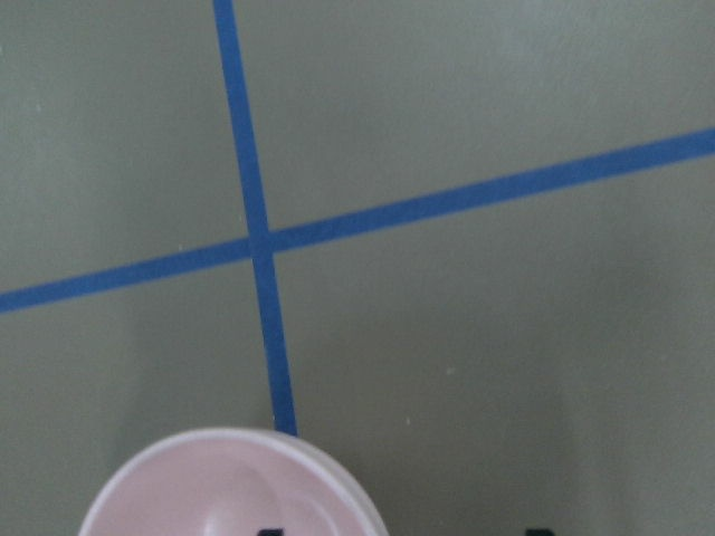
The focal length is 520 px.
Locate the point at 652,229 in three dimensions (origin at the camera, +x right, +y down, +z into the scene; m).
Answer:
(0.117, -0.015, 0.204)

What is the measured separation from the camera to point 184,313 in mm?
239

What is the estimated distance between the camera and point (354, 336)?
223 millimetres

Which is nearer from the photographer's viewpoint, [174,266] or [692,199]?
[692,199]

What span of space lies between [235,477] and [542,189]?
0.177 meters

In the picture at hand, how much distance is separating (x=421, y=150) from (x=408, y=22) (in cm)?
5.9

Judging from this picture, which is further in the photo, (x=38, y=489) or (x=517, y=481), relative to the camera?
(x=38, y=489)

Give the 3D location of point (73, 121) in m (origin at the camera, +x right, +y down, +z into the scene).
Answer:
(-0.144, -0.074, 0.261)

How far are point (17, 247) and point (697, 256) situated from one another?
311 millimetres

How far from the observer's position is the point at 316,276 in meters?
0.228

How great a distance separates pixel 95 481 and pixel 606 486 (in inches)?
8.84

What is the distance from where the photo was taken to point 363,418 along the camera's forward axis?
221 millimetres

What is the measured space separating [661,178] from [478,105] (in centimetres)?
7.9

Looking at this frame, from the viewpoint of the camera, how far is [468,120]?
0.221m

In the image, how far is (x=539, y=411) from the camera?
0.206 meters

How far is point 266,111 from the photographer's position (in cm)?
24.1

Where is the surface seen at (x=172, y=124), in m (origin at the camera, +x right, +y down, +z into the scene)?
(-0.089, -0.068, 0.248)

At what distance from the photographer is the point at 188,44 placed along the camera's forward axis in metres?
0.249

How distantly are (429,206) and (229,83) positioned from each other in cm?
11.2

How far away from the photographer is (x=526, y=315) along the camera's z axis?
209 millimetres
